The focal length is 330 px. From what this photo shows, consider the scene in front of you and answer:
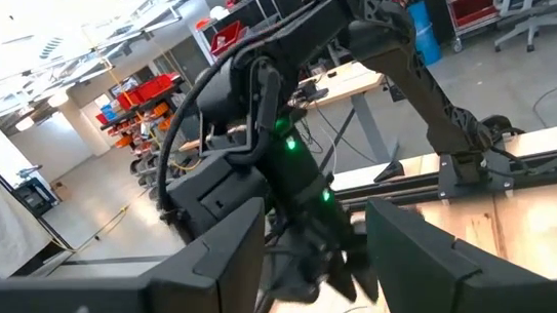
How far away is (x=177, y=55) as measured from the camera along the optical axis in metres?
5.07

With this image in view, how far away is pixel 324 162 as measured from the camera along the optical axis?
9.981 ft

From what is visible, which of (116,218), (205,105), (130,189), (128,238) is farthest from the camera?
(130,189)

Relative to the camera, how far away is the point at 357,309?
53.0 centimetres

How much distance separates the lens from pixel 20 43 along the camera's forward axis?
4184 mm

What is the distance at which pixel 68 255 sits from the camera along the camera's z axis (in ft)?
12.96

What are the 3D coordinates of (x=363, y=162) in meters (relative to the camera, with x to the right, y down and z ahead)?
(0.699, 0.050, 2.705)

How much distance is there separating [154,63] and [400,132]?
3.90 m

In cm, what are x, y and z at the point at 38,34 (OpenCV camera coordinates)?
(-305.8, -155.7, 427.6)

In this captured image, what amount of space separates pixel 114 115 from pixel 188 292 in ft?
10.69

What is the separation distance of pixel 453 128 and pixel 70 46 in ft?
18.00

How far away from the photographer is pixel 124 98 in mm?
2844

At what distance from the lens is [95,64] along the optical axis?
16.349 ft

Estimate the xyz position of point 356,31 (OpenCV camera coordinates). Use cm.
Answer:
(10.1, -16.2, 42.5)

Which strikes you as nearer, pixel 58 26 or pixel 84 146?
pixel 58 26

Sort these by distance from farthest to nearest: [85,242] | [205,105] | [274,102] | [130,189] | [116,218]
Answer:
[130,189] → [116,218] → [85,242] → [205,105] → [274,102]

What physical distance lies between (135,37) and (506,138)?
5.26 meters

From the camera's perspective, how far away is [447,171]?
26.58 inches

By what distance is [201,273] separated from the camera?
0.06 metres

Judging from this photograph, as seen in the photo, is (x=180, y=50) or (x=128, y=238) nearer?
(x=128, y=238)

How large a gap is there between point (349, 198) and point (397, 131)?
2232 millimetres

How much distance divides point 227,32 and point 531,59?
3.67m

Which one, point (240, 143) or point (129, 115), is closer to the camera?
point (240, 143)
